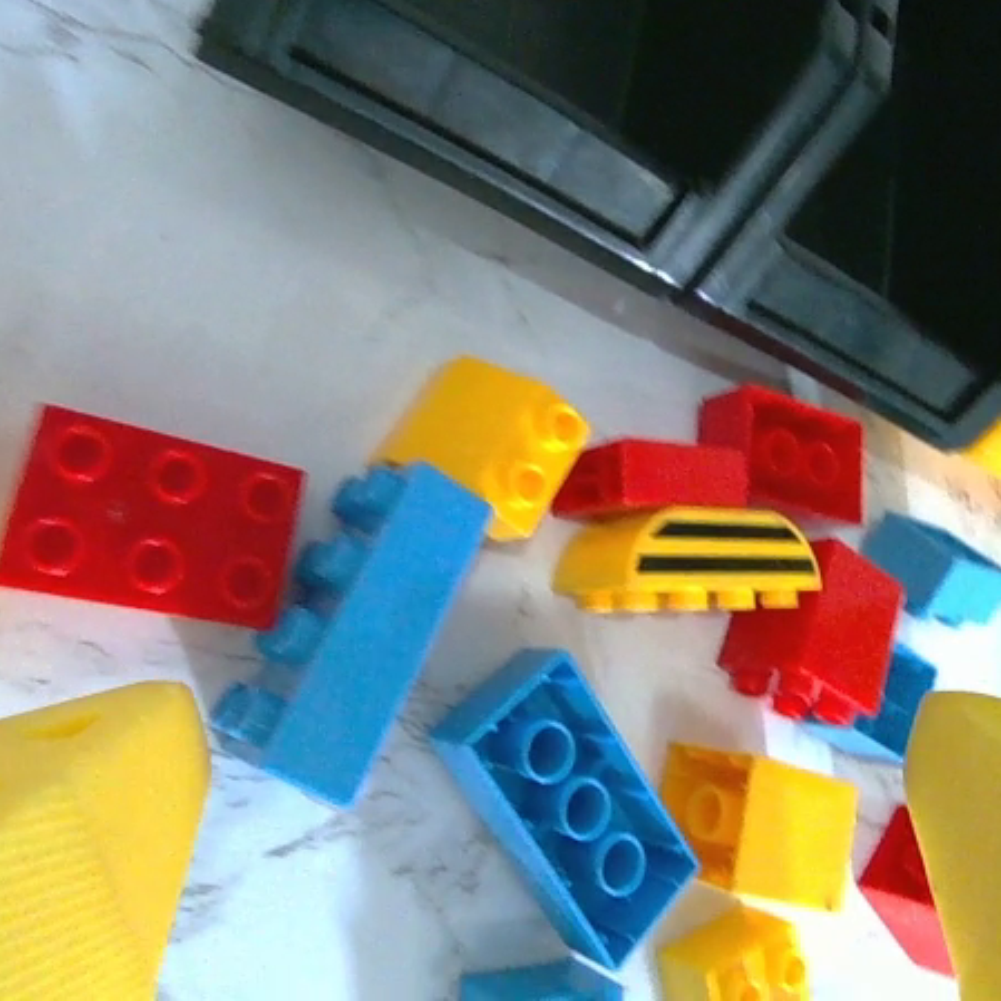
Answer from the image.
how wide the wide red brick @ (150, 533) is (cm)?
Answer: 3.0 cm wide.
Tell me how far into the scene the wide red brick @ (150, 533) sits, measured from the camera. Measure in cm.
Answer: The camera is 15.3 cm from the wide red brick @ (150, 533).
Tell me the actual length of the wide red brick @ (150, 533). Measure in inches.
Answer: close to 1.9 in
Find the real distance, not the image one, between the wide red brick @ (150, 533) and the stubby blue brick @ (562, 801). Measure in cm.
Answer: 10.1 cm or so.
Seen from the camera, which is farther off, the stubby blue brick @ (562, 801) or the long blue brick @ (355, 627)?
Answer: The stubby blue brick sits farther back.
